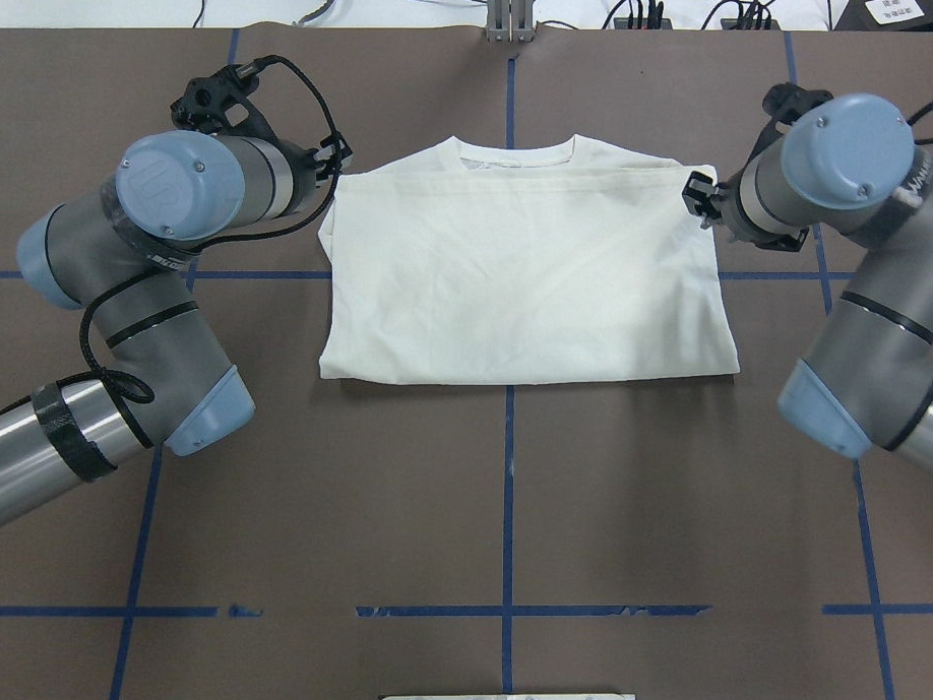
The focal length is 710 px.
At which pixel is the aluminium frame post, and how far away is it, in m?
(509, 18), 0.993 m
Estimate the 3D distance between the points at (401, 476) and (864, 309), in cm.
51.3
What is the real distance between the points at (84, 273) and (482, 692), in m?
0.530
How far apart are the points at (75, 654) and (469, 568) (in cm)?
41.3
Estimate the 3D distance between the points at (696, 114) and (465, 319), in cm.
44.6
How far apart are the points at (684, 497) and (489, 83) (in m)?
0.631
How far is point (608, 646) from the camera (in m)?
0.747
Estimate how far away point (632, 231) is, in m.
0.908
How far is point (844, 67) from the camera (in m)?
1.026
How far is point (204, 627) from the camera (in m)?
0.748
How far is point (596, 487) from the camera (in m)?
0.802
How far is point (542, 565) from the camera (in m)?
0.774
